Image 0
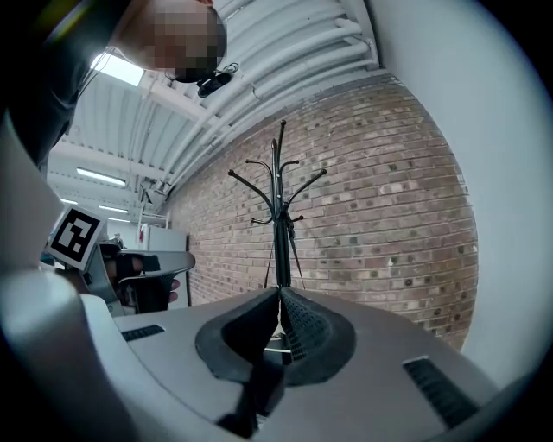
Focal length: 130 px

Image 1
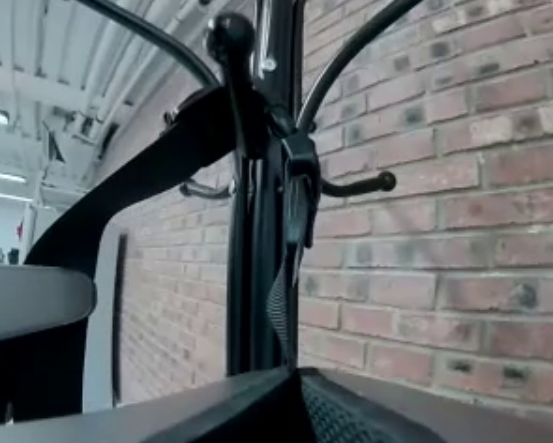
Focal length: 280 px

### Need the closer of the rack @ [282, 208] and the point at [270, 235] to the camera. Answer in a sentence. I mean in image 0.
Depth-wise, of the rack @ [282, 208] and the point at [270, 235], the nearer is the rack @ [282, 208].

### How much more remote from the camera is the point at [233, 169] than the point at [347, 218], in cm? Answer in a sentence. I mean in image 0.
The range offset of the point at [233, 169] beyond the point at [347, 218] is 62.8 centimeters.

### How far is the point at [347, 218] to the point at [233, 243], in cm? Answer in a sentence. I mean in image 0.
The point at [347, 218] and the point at [233, 243] are 89.1 centimeters apart.

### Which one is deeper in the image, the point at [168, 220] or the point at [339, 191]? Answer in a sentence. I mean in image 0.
Comparing the point at [168, 220] and the point at [339, 191], the more distant object is the point at [168, 220].

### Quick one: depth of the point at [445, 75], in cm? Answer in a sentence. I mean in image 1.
From the lens, the point at [445, 75] is about 40.0 centimeters away.

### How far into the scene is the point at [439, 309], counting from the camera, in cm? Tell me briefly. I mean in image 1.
The point at [439, 309] is at a depth of 36.2 centimeters.

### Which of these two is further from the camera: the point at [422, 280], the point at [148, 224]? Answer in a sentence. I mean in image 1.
As for the point at [422, 280] and the point at [148, 224], the farther away is the point at [148, 224].

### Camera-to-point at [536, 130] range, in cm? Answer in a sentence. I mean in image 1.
As far as I can tell, the point at [536, 130] is 29.0 centimeters from the camera.

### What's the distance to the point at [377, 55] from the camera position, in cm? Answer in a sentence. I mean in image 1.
Relative to the camera, the point at [377, 55] sits at a depth of 50.8 centimeters.

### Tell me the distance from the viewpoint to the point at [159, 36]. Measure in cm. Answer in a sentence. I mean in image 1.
In camera coordinates, the point at [159, 36] has a depth of 19.7 centimeters.

